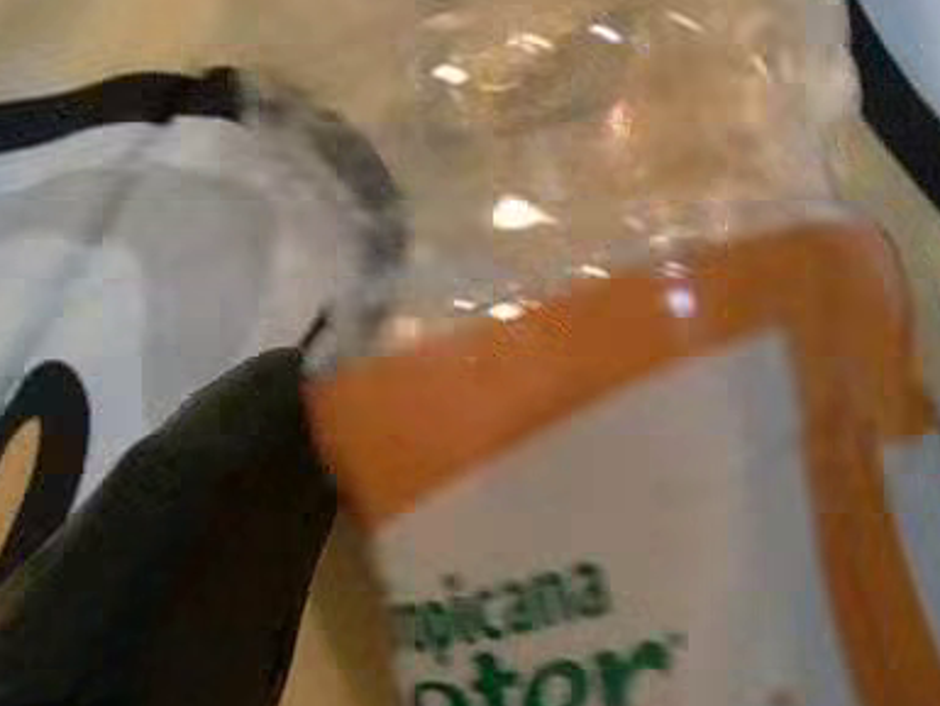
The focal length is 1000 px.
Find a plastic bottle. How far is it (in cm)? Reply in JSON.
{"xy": [623, 421], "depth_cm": 6.8}
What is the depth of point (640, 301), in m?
0.07
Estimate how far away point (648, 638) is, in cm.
6.6
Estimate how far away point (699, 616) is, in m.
0.07
